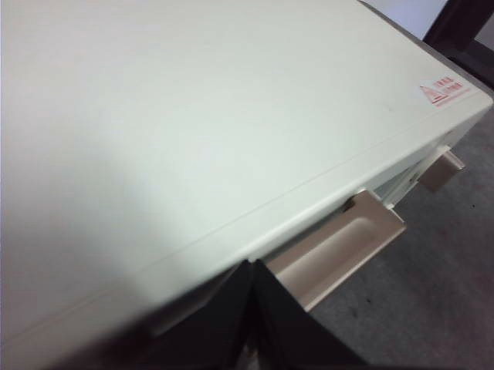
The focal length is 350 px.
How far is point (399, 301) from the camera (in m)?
0.365
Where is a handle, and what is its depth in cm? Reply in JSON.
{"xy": [340, 247], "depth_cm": 14.7}
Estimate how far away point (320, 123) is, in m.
0.177
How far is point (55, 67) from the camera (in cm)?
16.1
